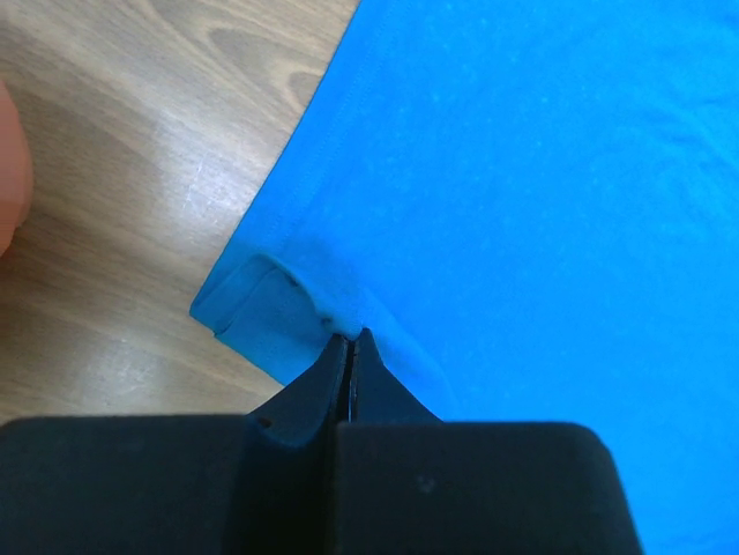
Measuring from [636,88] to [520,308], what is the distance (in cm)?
13.7

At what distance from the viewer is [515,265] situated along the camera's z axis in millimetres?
233

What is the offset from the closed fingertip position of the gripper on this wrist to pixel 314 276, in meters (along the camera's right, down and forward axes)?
(-0.020, -0.021, 0.056)

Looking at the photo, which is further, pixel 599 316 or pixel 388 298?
pixel 599 316

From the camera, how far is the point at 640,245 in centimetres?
25.4

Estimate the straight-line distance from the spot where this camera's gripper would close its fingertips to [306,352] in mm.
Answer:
65

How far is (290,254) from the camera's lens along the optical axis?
201 mm

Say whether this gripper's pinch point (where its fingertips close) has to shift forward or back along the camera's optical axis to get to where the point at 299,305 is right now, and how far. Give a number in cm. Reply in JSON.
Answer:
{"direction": "forward", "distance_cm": 5.6}

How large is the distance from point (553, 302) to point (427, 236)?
0.265 ft

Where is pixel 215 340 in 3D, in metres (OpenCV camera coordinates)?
(-0.068, 0.025, 0.196)

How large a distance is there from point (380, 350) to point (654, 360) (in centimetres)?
17.0

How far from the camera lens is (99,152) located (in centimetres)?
17.8

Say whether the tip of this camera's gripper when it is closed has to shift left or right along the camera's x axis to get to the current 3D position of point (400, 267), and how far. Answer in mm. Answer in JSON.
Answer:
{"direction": "right", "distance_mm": 19}

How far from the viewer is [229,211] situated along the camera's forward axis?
194 mm

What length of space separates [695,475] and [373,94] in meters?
0.298

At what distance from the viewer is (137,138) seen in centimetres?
18.2

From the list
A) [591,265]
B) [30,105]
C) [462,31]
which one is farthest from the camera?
[591,265]

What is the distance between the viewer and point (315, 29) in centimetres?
19.7

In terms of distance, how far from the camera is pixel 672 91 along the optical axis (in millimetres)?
251

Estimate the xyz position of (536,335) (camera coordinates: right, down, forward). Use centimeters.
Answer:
(8.7, 2.8, 24.0)

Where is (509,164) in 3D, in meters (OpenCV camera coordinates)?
(0.069, -0.060, 0.227)

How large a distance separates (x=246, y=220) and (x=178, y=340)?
0.059m

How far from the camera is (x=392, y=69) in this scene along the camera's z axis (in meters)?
0.207

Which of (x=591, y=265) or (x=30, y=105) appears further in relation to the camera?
(x=591, y=265)

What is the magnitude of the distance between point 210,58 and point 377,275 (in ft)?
0.383

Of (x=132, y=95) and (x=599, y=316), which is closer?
(x=132, y=95)

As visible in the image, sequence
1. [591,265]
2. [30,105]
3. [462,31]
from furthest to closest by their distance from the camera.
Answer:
[591,265], [462,31], [30,105]
